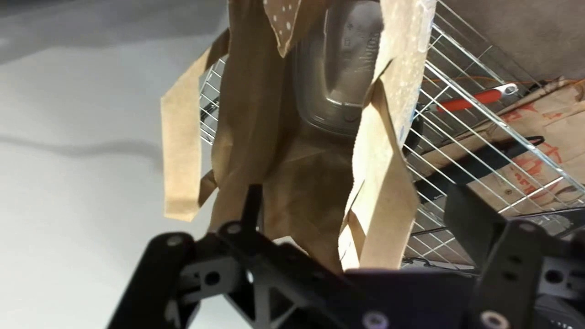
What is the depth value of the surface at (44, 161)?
0.614 metres
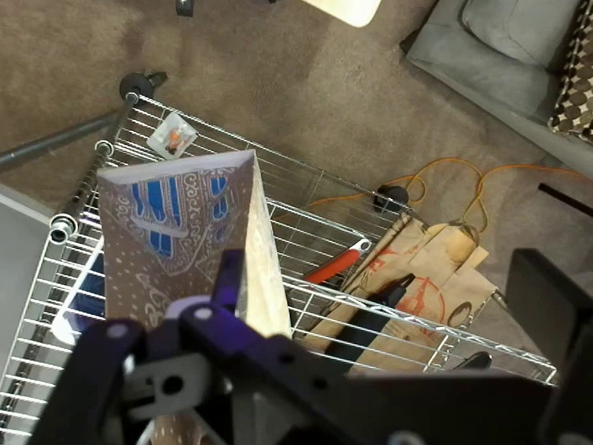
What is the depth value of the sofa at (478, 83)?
1.263 metres
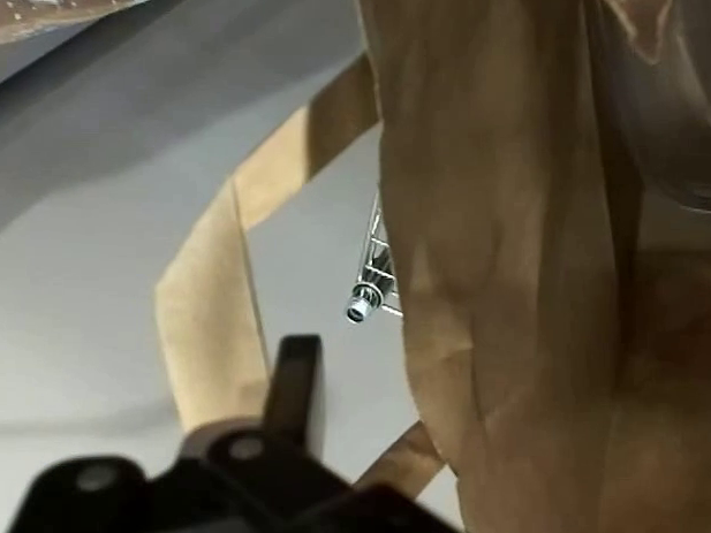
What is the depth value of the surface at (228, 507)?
0.107 metres
